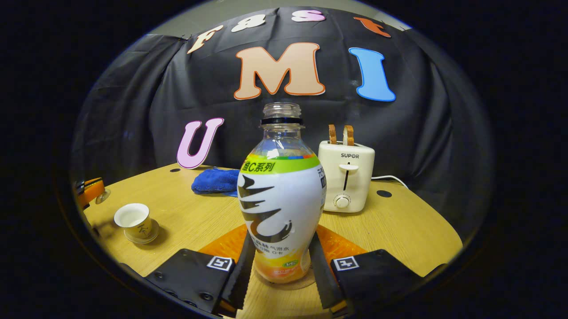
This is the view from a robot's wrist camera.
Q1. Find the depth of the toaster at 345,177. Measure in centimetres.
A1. Estimated at 26.4 centimetres.

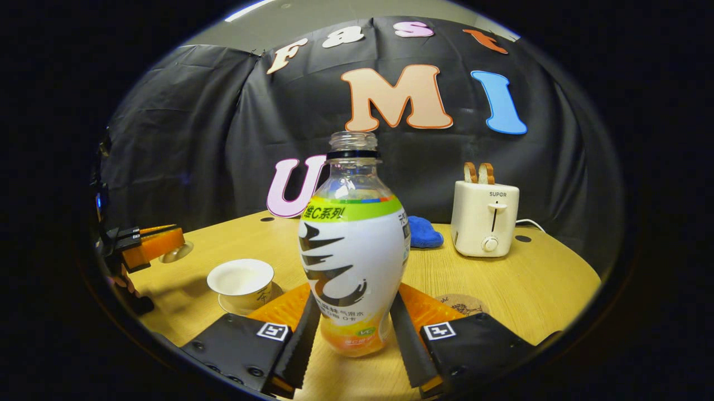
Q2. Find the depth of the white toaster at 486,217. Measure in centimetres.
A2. Estimated at 27.8 centimetres.

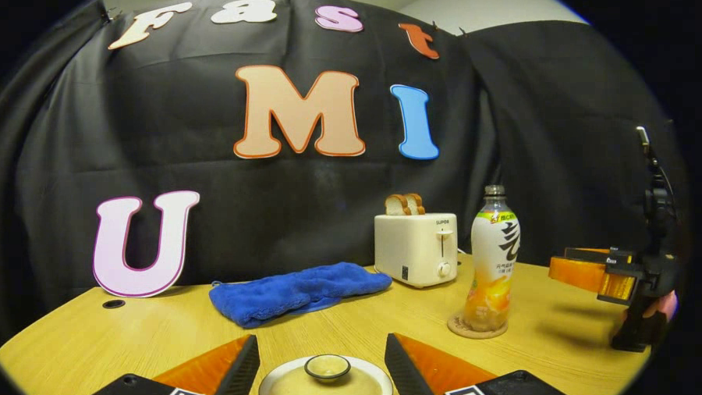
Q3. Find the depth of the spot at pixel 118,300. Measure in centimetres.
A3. Estimated at 28.5 centimetres.

